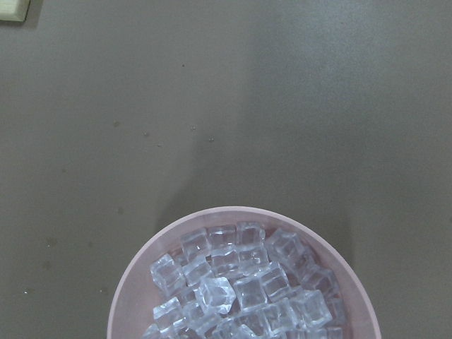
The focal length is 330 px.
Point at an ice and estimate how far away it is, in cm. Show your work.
Position in the image: (167, 275)
Edge pixels: (157, 261), (179, 290)
Size in the image = sqrt((179 - 157)^2 + (290 - 261)^2) = 36 px
Real size: about 3.2 cm
Distance = focal length * real size / size in the image = 330 * 3.2 / 36 = 29.3 cm
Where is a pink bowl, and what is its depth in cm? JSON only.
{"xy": [135, 298], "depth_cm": 28.1}
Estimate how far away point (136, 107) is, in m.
0.381
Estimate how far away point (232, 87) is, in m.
0.361
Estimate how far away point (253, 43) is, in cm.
36.2
